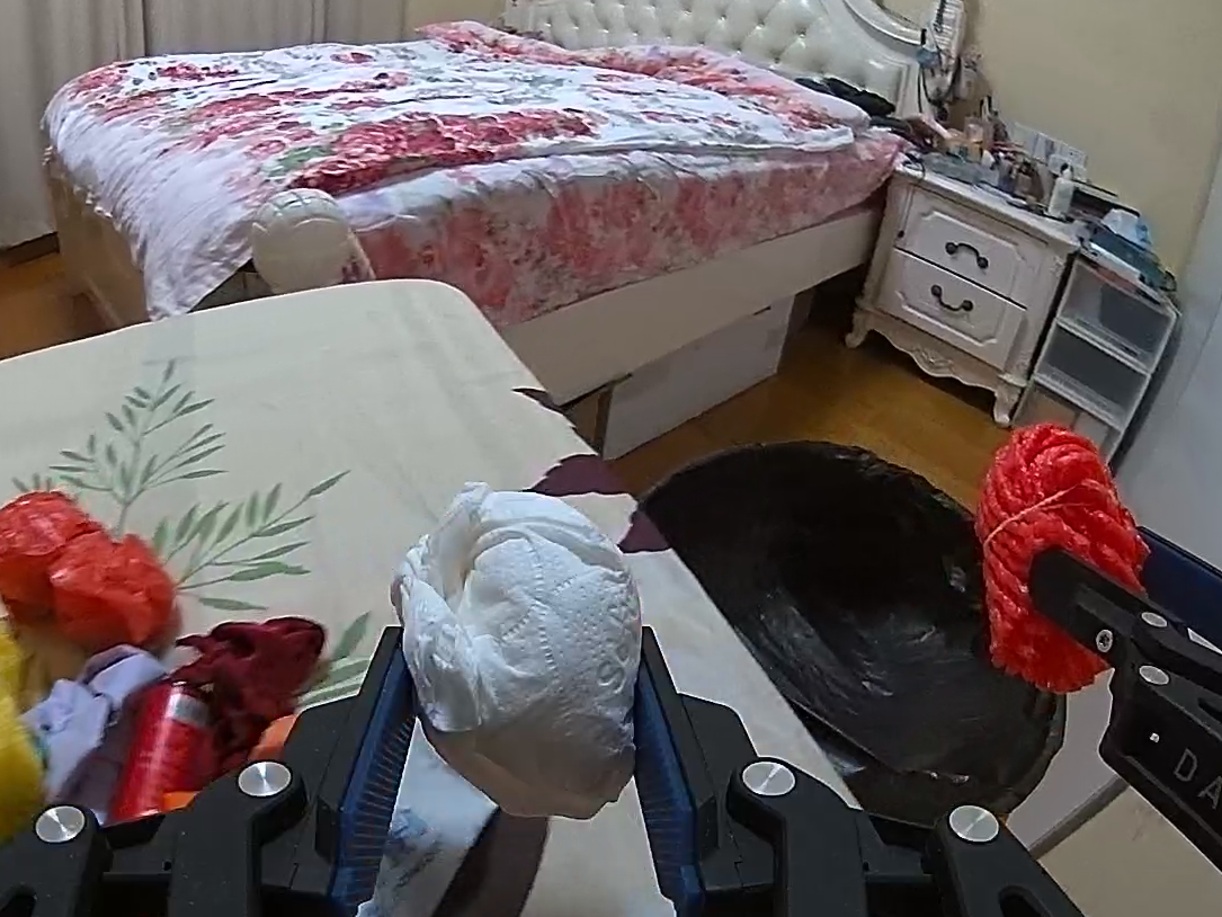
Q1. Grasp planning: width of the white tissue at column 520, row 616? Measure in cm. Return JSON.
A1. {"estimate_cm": 3.6}

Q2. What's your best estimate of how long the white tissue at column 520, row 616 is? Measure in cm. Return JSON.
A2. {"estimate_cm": 5.3}

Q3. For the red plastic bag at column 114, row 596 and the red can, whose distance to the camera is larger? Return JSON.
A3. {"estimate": "red plastic bag"}

